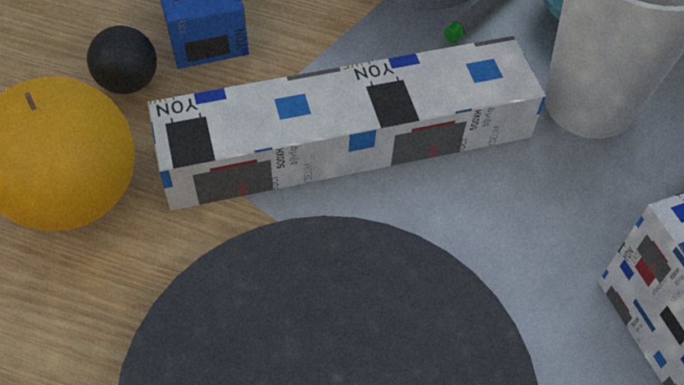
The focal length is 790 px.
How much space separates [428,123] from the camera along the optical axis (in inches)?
16.64

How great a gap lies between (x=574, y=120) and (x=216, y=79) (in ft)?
0.702

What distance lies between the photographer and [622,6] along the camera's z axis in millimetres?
371

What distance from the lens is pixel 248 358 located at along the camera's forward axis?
0.378 meters

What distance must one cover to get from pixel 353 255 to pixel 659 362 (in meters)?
0.156

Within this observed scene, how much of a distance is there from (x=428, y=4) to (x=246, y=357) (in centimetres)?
26.4

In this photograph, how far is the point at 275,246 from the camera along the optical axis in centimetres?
40.3

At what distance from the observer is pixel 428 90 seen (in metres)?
0.430

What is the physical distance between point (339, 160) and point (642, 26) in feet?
0.543

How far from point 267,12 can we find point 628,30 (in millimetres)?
233

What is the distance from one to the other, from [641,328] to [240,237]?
20.3 centimetres

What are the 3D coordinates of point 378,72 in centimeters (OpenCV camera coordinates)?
(2.0, -6.6, 43.6)

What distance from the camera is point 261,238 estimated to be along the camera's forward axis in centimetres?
40.4

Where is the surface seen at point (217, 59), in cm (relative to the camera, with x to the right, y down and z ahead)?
(-7.7, -8.2, 48.7)

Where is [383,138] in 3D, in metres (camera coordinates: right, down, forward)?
(0.022, -0.029, 0.423)

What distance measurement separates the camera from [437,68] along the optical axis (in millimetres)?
439

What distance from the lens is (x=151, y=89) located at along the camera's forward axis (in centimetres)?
47.5

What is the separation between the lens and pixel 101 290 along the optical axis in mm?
401
